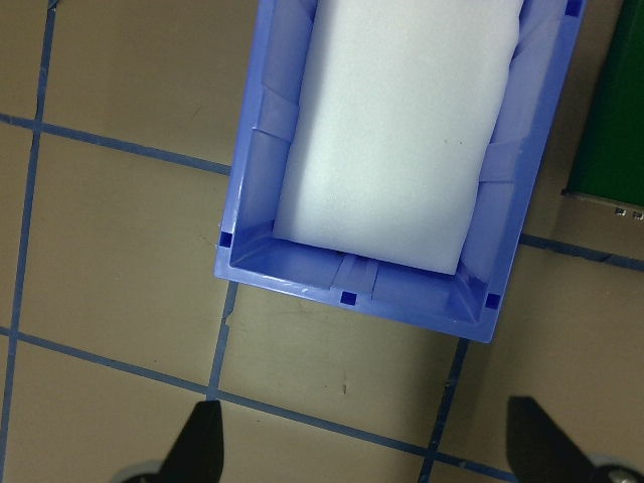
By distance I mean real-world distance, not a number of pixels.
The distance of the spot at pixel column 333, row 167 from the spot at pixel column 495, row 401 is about 280mm.
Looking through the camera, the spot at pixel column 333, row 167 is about 420mm away.
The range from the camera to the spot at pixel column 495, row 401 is 461mm.
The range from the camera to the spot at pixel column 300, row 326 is 479mm.
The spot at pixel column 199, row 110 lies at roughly 463mm from the camera.
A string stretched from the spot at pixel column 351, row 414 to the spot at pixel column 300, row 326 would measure 106mm.
